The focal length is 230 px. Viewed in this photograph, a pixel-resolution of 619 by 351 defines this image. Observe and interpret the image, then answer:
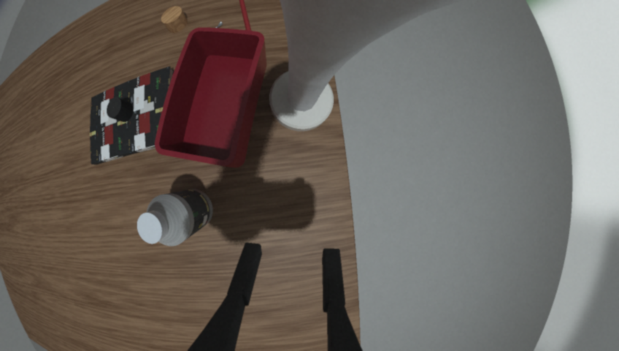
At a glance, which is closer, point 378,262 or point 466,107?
point 378,262

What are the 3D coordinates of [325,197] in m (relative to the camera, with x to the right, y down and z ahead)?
(0.023, 0.032, 0.322)

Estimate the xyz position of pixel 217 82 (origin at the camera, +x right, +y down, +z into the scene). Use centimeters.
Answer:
(-13.6, -13.7, 29.7)

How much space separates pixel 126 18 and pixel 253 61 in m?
0.35

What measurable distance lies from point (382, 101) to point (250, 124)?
4.024 ft

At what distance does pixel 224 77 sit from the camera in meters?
0.30

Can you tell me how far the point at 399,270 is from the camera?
134.8cm

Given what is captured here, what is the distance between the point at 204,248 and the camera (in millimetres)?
299

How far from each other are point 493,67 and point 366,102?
5.073 ft

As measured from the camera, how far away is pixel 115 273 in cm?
27.4

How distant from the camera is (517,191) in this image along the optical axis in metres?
1.53

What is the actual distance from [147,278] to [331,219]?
327 mm

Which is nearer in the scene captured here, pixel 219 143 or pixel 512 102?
pixel 219 143

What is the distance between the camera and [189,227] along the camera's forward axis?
8.36 inches

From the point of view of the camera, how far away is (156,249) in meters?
0.29

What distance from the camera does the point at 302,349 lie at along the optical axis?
32.0 centimetres

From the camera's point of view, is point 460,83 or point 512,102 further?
point 512,102

